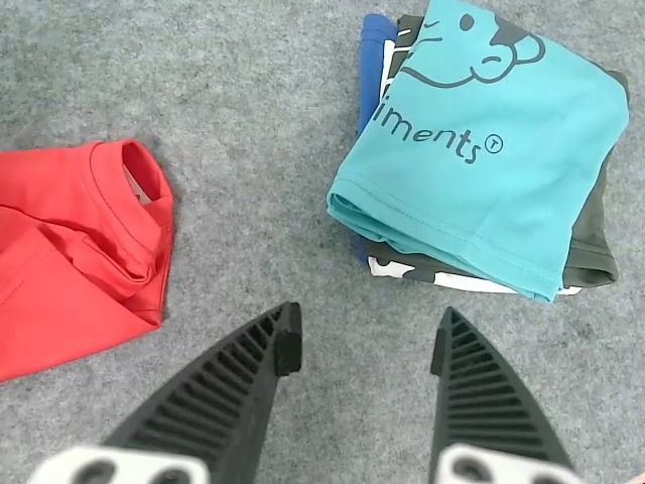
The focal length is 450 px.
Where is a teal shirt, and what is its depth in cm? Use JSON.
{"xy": [485, 151], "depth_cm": 27.3}
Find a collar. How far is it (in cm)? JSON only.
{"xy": [141, 176], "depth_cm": 27.9}
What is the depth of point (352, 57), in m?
0.336
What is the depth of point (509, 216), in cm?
26.1
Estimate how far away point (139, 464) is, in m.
0.072
